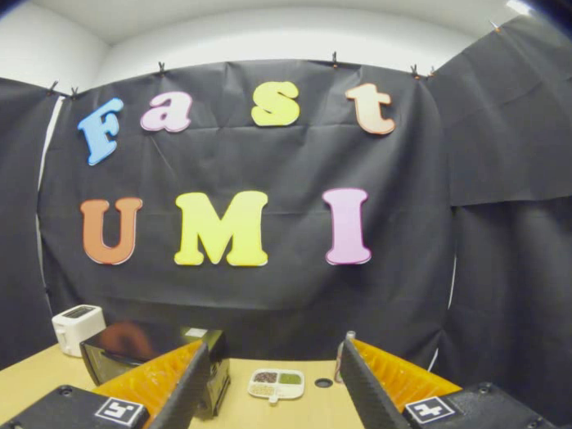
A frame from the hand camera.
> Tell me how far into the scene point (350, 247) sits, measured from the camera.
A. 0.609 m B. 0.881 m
B
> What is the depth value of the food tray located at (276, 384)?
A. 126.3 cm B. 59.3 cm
B
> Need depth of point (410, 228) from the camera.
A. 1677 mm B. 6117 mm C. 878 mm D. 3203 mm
C
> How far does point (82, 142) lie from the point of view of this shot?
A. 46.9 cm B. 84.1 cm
B
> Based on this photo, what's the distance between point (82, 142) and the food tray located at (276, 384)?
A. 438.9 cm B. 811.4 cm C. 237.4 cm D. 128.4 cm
D
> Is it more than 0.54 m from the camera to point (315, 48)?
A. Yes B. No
A
